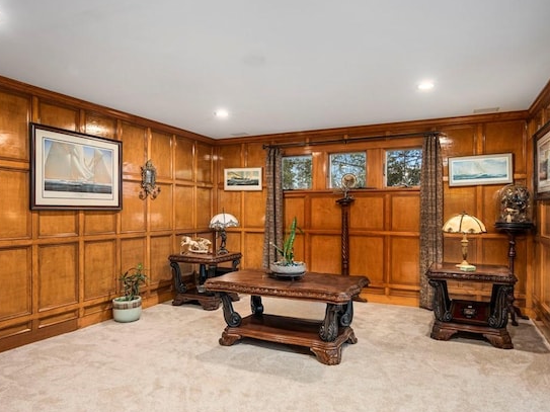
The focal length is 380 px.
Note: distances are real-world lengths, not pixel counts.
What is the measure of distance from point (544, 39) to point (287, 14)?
74.8 inches

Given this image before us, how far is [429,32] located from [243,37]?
1.29 m

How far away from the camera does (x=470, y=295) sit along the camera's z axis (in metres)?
4.97

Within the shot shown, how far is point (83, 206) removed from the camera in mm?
4259

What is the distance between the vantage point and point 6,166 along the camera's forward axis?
357 cm

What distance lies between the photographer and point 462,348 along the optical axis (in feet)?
11.8

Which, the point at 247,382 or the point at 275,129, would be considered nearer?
the point at 247,382

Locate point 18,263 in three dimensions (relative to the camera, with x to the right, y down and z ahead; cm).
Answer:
(-246, 55, 365)

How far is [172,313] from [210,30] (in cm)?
353

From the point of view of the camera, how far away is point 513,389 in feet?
9.11

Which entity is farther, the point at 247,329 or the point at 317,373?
the point at 247,329

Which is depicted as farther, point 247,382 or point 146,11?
point 247,382

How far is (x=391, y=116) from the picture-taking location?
501 centimetres

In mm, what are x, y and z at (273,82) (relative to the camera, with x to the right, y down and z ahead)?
(-10, -1200, 3670)

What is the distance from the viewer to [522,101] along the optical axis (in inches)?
169

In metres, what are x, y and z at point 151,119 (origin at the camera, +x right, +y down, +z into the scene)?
(-1.68, -1.17, 5.15)

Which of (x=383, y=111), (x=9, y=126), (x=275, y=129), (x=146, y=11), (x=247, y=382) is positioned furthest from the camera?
(x=275, y=129)

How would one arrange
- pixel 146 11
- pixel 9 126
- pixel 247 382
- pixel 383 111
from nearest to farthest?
pixel 146 11, pixel 247 382, pixel 9 126, pixel 383 111

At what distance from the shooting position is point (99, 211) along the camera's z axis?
4.49 m

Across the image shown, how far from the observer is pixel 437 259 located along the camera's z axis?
498cm

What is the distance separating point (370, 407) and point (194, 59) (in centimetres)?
289

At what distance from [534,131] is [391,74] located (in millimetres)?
2379

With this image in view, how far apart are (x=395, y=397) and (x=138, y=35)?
3.11 m
